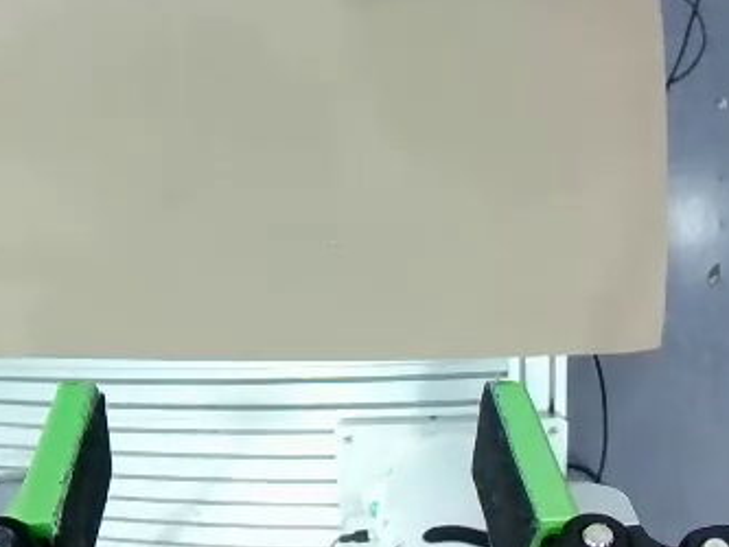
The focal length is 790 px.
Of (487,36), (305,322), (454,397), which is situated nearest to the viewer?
(487,36)

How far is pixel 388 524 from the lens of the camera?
2.461 feet

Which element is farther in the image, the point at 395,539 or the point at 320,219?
the point at 395,539

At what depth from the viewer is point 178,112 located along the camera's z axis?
630 mm

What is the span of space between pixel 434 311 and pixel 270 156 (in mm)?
183

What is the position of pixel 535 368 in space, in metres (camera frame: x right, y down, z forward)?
(0.174, 0.097, 0.793)

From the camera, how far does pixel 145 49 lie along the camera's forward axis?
0.62 m

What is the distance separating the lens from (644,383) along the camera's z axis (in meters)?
1.57

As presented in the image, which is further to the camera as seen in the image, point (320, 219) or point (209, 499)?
point (209, 499)

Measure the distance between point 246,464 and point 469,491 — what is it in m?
0.26

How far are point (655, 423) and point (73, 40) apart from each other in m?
1.39

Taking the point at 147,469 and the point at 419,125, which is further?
the point at 147,469

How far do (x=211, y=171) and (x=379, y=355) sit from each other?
0.21 meters

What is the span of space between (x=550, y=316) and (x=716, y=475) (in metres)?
1.23

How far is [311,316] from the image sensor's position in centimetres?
66.0

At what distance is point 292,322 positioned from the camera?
2.174 feet

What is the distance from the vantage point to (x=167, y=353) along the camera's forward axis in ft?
2.23

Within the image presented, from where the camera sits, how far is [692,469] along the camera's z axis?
5.272 feet

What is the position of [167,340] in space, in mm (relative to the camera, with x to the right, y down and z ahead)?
(-170, 60, 678)

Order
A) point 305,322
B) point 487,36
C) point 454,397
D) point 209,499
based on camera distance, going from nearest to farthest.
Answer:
point 487,36 → point 305,322 → point 454,397 → point 209,499

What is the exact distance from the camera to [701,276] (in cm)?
150.5

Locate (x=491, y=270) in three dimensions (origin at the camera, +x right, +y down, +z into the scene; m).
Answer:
(0.103, -0.002, 0.637)

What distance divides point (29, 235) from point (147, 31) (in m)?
0.21
